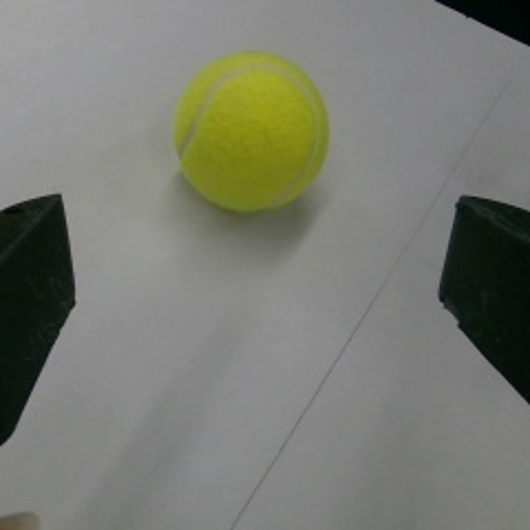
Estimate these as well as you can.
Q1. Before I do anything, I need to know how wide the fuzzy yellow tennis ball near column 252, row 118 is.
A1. Approximately 62 mm

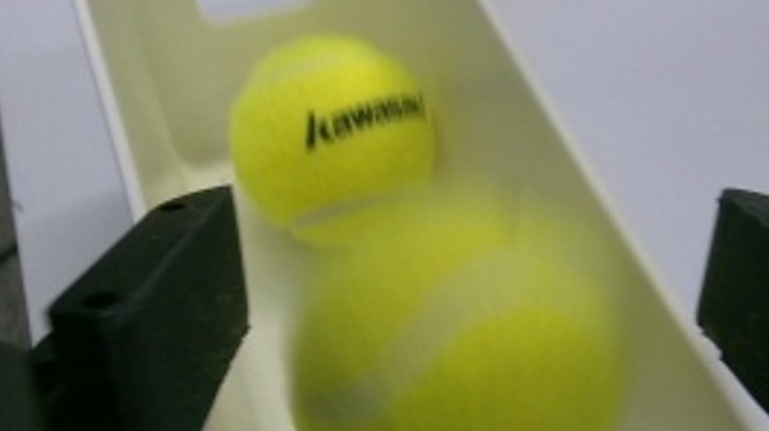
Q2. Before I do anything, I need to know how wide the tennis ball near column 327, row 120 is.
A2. Approximately 61 mm

